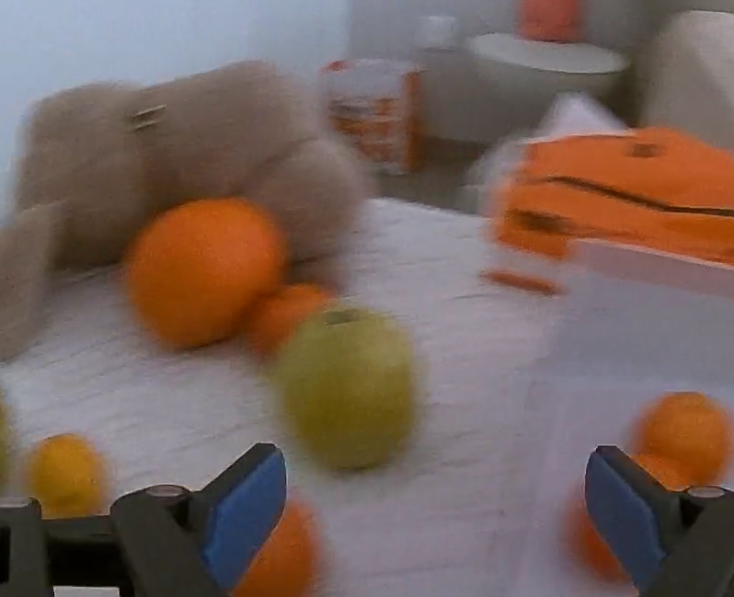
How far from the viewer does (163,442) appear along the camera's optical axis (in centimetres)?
28.9

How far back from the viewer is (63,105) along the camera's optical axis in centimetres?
34.5

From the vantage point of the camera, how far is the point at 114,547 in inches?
3.23

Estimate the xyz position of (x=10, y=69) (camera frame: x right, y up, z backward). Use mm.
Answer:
(-409, 256, -673)

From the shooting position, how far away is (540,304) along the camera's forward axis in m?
0.371

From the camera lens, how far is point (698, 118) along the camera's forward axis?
88.8 centimetres

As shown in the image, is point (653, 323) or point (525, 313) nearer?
point (653, 323)

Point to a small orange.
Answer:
(279, 559)

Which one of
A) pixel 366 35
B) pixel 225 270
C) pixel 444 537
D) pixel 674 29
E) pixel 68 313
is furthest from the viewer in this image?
pixel 366 35

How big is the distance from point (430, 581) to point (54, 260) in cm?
26.9

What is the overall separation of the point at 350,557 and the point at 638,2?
60.22 inches

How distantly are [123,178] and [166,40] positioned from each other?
0.722m

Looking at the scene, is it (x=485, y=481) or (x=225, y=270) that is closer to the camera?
(x=485, y=481)

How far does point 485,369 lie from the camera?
1.080 feet

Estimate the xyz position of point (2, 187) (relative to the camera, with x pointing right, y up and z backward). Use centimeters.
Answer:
(-42.0, 12.6, -70.1)

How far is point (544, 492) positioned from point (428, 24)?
5.086ft

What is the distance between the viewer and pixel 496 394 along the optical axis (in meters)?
0.313

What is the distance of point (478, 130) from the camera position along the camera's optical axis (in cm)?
170.2
